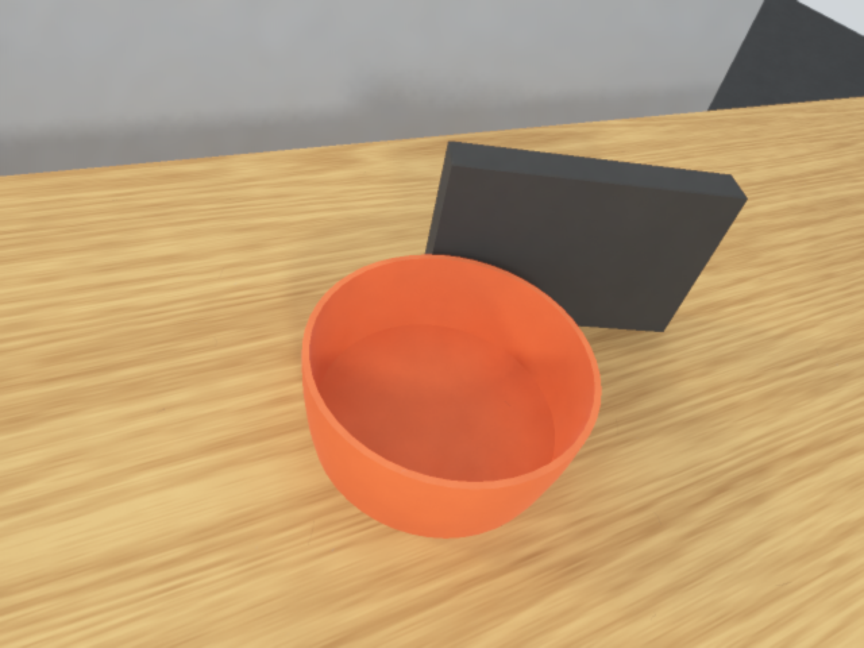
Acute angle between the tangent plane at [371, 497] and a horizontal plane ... 83°
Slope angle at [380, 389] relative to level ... 0°
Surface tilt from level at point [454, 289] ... 86°
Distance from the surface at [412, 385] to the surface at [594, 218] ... 5in
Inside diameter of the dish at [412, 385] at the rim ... 5in
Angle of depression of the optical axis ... 45°
